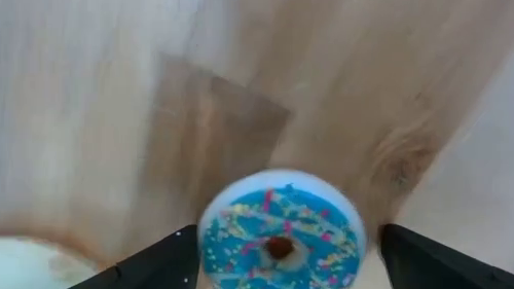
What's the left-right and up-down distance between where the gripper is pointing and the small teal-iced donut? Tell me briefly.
0.6 cm left and 1.3 cm up.

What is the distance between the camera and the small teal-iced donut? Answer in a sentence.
The camera is 8.7 cm from the small teal-iced donut.

